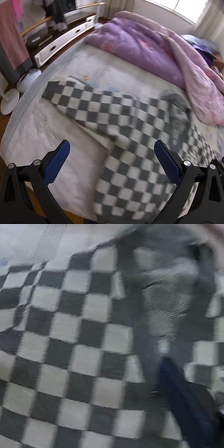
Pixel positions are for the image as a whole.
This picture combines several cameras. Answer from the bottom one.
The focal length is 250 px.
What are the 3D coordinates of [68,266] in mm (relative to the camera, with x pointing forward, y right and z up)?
(483, -85, 139)

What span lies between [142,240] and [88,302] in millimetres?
185

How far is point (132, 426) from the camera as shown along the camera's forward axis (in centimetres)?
38.2

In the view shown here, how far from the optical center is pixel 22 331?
408 mm

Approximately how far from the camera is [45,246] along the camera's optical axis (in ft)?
1.78

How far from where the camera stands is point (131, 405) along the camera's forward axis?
0.39 metres

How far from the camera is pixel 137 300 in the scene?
454 millimetres

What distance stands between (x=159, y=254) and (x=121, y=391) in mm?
282

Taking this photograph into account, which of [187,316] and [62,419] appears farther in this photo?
[187,316]

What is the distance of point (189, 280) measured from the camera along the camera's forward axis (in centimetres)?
47.2

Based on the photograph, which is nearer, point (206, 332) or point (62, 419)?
point (62, 419)

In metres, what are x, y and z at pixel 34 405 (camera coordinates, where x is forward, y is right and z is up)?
(0.373, -0.116, -0.112)

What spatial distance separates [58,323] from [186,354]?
22.7 cm

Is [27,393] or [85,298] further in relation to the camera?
[85,298]

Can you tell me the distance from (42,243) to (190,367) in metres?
0.42

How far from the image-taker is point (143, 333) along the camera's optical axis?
1.429 ft

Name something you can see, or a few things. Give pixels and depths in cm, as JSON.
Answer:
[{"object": "sweater", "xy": [68, 336], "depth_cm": 42.0}]

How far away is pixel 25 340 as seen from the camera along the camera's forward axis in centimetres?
40.4
